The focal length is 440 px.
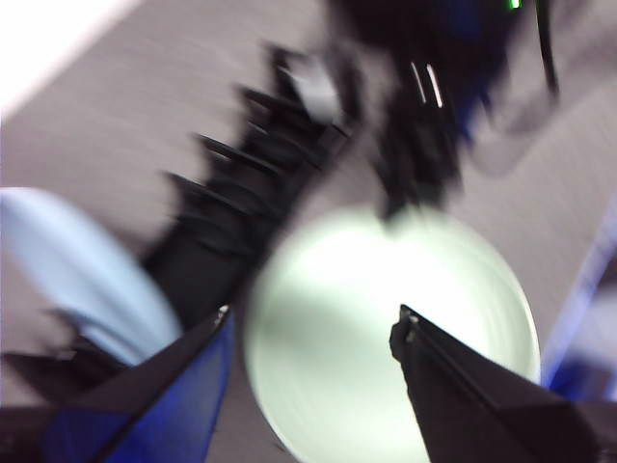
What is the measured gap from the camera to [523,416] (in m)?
0.069

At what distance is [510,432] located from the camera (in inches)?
2.83

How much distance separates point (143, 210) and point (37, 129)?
247 millimetres

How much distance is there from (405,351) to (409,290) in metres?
0.268

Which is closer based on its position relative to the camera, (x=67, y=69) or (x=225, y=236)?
(x=225, y=236)

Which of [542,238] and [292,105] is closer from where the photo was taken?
[542,238]

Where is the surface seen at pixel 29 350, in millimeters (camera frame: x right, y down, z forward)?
(-295, 122, 452)

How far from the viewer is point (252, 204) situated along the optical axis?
1.427 feet

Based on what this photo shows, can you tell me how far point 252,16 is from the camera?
0.639 metres

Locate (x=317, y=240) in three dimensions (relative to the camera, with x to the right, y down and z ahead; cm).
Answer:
(0.2, 0.8, 43.3)

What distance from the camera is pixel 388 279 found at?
1.291 feet

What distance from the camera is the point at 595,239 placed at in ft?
1.251

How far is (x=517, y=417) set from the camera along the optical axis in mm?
70

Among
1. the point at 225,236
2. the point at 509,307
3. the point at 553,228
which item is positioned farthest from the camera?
the point at 225,236

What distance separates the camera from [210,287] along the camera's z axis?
42.4cm

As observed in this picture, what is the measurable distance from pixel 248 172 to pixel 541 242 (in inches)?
11.26

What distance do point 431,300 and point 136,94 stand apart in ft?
1.593

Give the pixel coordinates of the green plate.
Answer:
(386, 329)
